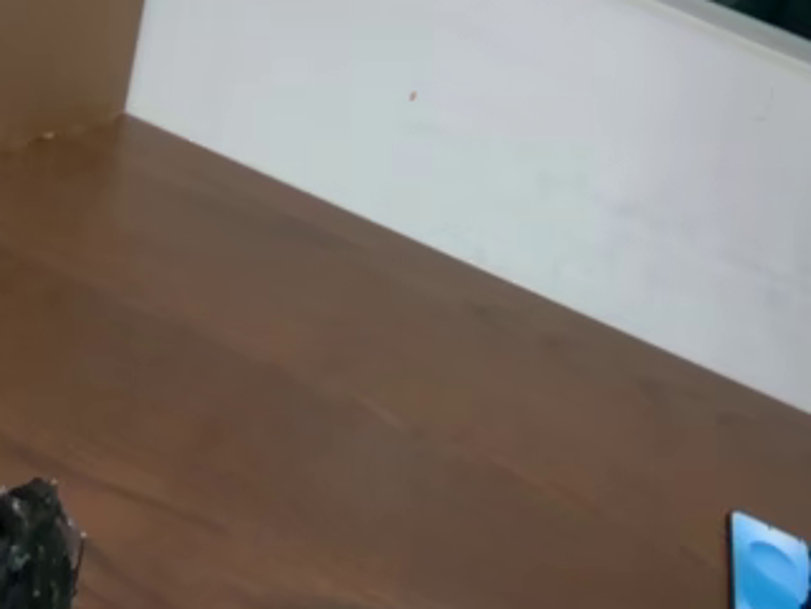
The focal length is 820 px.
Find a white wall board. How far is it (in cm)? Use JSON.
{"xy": [637, 198], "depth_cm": 92.0}
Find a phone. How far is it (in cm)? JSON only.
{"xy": [771, 587], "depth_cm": 65.9}
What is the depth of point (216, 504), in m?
0.55
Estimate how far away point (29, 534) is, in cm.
9.3
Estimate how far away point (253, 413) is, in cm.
64.5
